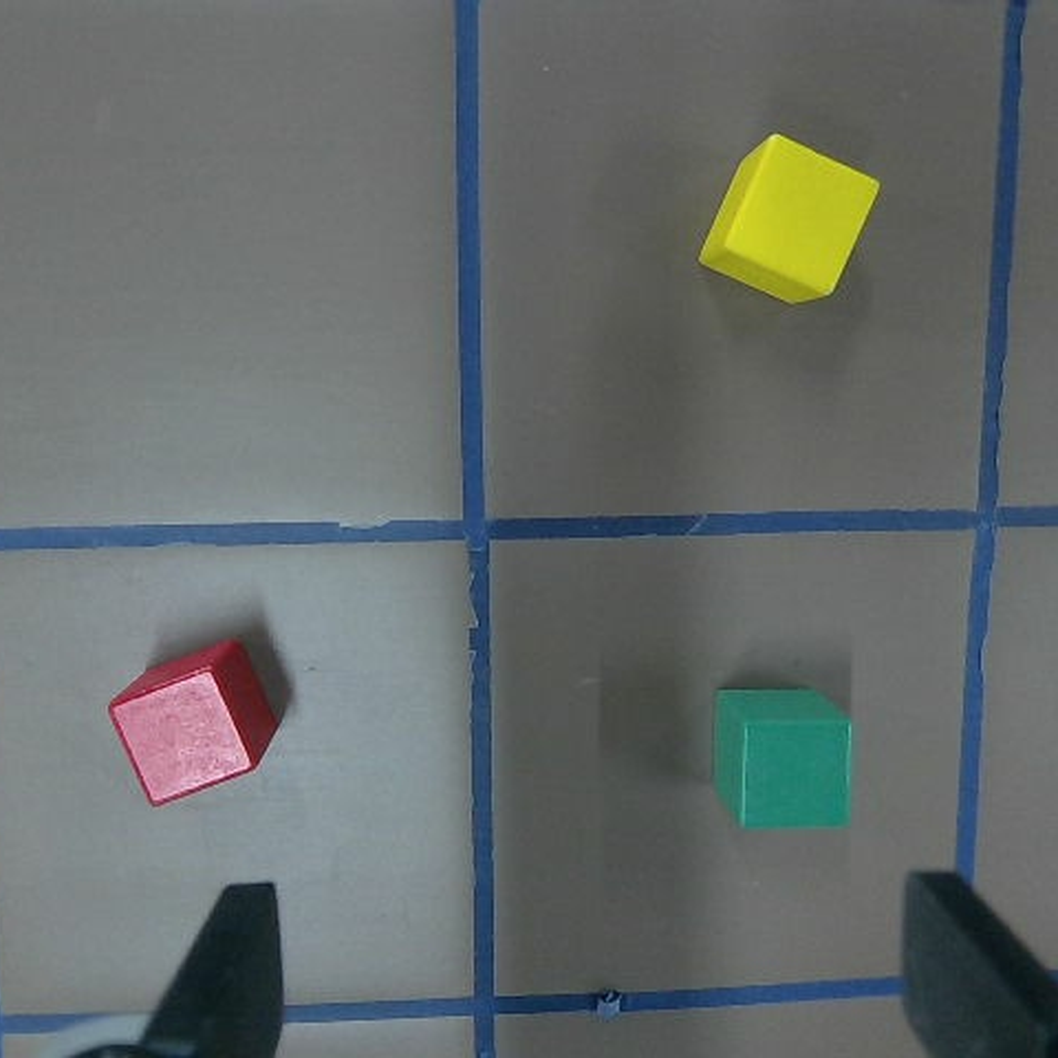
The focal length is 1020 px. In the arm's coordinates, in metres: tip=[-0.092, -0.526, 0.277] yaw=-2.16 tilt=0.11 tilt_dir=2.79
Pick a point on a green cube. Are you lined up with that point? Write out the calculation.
Green cube: pixel (779, 739)
Spot straight below the gripper: (516, 530)
Offset right in the picture ≈ 0.107 m
Offset up in the picture ≈ -0.083 m
Picture right, in the arm's axes = (cos(yaw), sin(yaw)) = (cos(-2.16), sin(-2.16)) = (-0.556, -0.831)
Picture up, in the arm's axes = (-sin(yaw), cos(yaw)) = (0.831, -0.556)
Move = offset right × picture right + offset up × picture up = 0.107 × (-0.556, -0.831) + (-0.083) × (0.831, -0.556) = (-0.128, -0.043) m
Target = tip + move = (-0.092, -0.526) + (-0.128, -0.043) = (-0.220, -0.569) m
Distance to move = √((-0.128)² + (-0.043)²) = 0.135 m
Lined up (within 0.02 m)? 0.135 ≥ 0.02, so no
